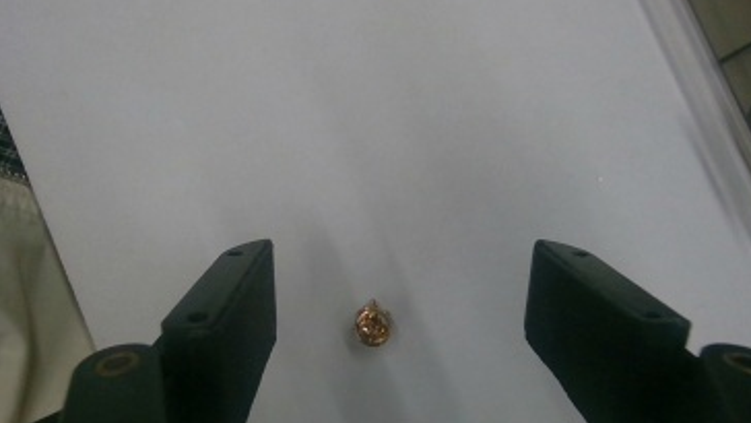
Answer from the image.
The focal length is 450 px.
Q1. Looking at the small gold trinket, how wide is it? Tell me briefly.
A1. 12 millimeters or so.

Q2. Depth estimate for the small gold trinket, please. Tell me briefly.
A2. Somewhere near 140 millimeters.

